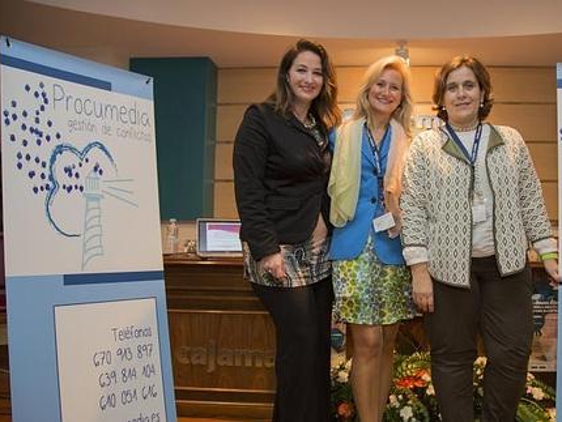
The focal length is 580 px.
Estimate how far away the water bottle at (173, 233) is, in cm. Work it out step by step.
Edge pixels: (172, 218), (172, 253)
True size ≈ 24.9 cm
Size in pixels = 253 − 218 = 35 px
Distance = focal length × true size ÷ size in pixels = 580 × 24.9 ÷ 35 = 412.6 cm
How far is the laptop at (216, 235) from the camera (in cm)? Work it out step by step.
Edge pixels: (196, 241), (241, 241)
True size ≈ 25.6 cm
Size in pixels = 241 − 196 = 45 px
Distance = focal length × true size ÷ size in pixels = 580 × 25.6 ÷ 45 = 330.0 cm
